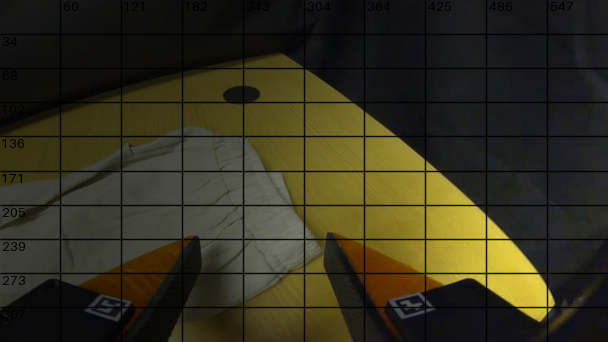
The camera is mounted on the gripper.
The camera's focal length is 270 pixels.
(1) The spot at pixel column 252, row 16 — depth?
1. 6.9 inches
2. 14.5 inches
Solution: 2. 14.5 inches
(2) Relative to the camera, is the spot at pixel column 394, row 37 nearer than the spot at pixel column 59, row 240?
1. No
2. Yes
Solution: 1. No
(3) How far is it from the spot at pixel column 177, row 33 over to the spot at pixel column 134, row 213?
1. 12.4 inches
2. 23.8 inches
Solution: 1. 12.4 inches
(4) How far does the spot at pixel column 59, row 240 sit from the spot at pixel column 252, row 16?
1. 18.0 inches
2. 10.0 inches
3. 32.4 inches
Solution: 1. 18.0 inches
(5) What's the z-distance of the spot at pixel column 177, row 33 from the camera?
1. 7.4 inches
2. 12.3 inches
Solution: 2. 12.3 inches
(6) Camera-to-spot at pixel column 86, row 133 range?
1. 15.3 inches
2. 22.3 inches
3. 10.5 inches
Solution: 3. 10.5 inches
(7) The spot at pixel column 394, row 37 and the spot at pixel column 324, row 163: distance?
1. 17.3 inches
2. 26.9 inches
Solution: 1. 17.3 inches
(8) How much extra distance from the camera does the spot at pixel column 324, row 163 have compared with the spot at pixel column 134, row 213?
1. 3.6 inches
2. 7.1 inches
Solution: 1. 3.6 inches
